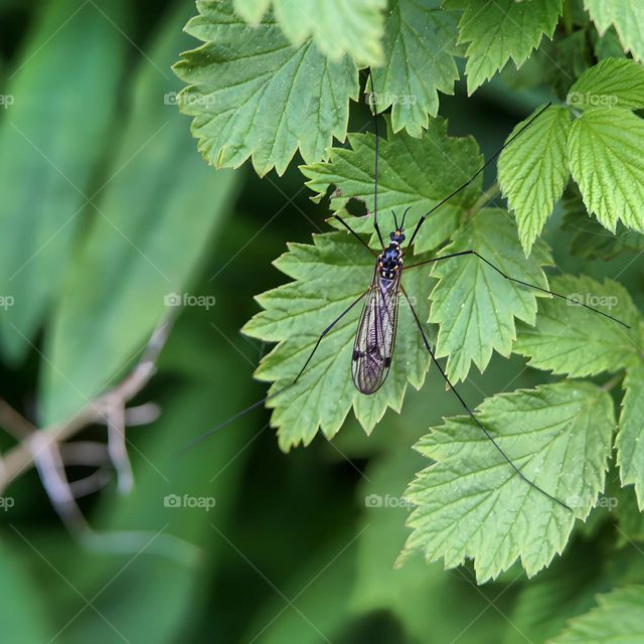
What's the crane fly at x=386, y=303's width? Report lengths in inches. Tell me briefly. Somewhere near 1.5 inches.
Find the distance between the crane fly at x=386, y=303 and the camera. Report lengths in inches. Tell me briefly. 4.5 inches from the camera.
